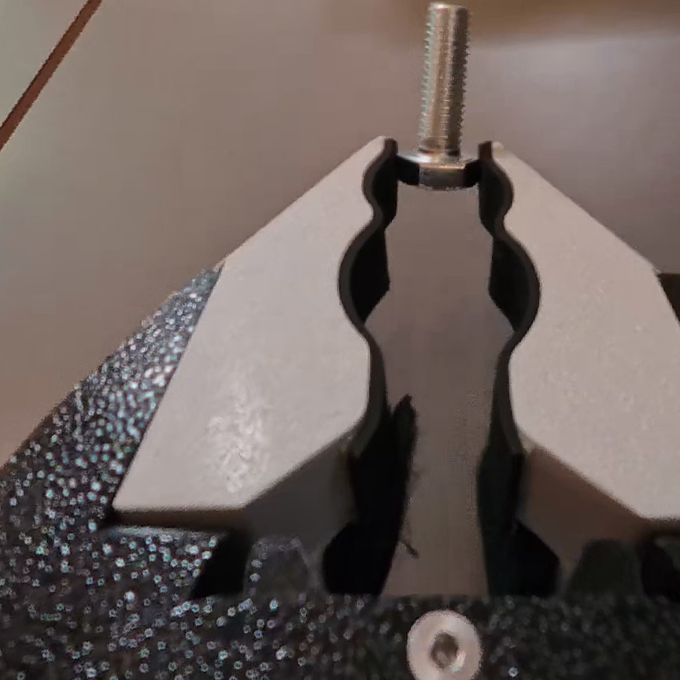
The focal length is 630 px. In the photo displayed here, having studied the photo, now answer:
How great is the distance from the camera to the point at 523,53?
0.637ft

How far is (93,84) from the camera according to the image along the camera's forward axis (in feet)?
1.16

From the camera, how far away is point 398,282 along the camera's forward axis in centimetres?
19.0

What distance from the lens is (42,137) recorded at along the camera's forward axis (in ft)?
1.17

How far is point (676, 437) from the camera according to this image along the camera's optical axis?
70 millimetres

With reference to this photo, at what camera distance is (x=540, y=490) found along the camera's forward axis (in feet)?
0.24

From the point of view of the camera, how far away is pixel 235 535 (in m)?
0.07

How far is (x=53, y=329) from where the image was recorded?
0.28 m

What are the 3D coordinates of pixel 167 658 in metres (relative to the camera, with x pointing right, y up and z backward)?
(-0.012, -0.023, -0.058)

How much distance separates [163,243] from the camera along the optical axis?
26.1cm

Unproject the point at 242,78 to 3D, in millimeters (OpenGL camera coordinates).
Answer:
(-43, 120, -279)
